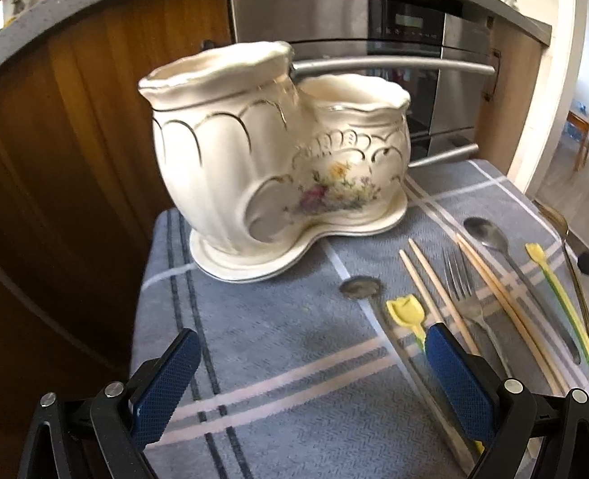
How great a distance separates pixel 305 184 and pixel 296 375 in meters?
0.115

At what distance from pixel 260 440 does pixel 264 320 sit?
8.2 centimetres

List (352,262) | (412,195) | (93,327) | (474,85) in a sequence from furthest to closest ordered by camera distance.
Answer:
(474,85) → (93,327) → (412,195) → (352,262)

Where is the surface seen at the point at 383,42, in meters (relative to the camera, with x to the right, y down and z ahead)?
(0.133, -0.315, 0.343)

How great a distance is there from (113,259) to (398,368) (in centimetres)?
41.8

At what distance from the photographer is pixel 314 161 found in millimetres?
154

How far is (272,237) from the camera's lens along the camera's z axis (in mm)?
174

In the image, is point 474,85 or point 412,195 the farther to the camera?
point 474,85

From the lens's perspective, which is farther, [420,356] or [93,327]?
[93,327]

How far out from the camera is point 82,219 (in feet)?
1.008

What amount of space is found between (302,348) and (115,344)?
0.525 meters

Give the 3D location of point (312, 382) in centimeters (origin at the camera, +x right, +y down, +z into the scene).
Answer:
(1.0, 8.6, 15.1)

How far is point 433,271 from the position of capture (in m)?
0.199

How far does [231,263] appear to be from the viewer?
193mm

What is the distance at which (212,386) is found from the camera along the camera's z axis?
0.152 meters

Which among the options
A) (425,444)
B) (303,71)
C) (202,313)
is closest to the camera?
(425,444)

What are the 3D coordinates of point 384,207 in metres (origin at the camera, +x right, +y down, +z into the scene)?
(0.068, -0.025, 0.201)

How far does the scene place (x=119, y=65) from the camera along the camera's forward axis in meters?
0.220

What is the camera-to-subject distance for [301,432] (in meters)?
0.130

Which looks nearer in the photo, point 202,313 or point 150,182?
point 202,313

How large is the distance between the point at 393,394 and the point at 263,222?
12.9cm

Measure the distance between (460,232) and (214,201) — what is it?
0.698 feet

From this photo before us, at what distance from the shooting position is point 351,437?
12.5 cm
